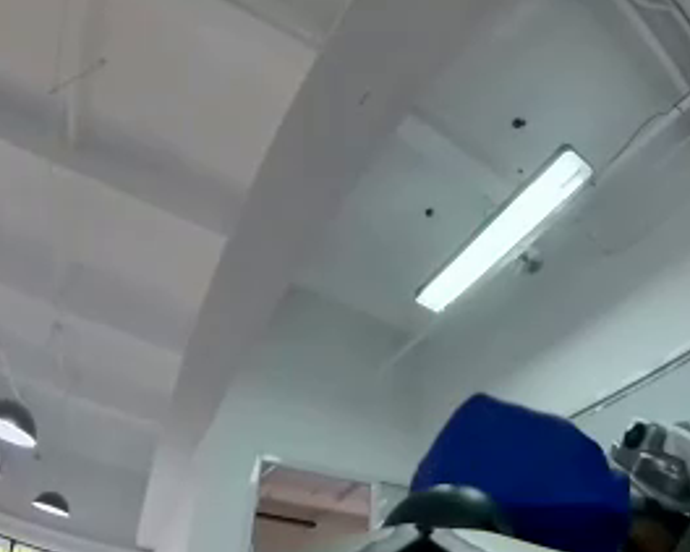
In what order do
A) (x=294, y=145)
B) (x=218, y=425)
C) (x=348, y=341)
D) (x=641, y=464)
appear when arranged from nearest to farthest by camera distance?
(x=641, y=464)
(x=294, y=145)
(x=218, y=425)
(x=348, y=341)

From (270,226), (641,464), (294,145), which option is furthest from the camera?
(270,226)

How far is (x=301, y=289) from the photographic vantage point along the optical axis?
340.8 cm

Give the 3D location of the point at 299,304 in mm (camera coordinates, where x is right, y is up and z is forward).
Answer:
(-391, -239, 3399)

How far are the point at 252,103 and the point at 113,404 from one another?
3491mm

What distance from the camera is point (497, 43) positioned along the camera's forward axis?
1.957 meters

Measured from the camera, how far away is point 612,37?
1777 millimetres

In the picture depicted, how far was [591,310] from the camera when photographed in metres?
2.254

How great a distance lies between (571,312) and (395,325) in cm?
160.4

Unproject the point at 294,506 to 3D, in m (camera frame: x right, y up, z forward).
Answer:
(-0.455, -1.753, 2.769)

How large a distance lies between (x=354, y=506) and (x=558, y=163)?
2842 mm

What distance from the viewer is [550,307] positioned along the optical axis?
2580 mm

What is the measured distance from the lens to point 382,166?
8.453ft

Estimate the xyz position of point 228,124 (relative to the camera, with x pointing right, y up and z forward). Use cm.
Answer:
(-71.0, 91.5, 239.5)

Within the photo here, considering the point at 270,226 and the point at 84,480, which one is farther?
the point at 84,480

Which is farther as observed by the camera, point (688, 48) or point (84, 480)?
point (84, 480)

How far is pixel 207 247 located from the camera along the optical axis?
2.927 metres

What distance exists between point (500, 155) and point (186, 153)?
6.506 ft

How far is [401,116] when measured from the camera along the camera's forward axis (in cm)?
79.8

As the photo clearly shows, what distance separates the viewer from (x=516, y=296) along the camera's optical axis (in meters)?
2.930

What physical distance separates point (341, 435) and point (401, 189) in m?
1.852

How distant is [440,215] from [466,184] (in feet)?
0.990
